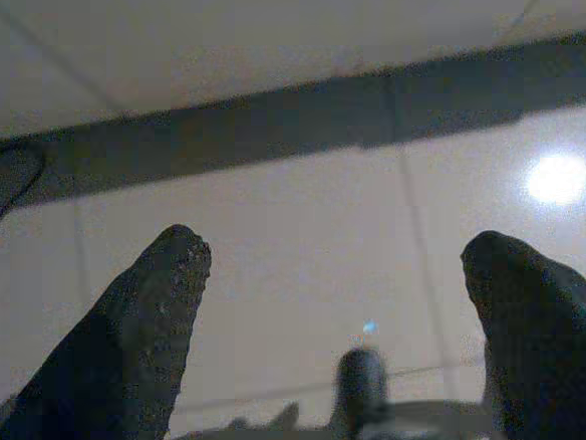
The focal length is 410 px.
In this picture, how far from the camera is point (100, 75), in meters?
The depth is 0.49 m.
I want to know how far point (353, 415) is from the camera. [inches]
Its depth is about 25 in.
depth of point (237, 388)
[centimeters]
About 63 cm from the camera.
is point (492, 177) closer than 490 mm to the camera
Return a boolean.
False
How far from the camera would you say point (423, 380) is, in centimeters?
62 cm.
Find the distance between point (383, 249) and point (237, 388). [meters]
Approximately 0.32 m.
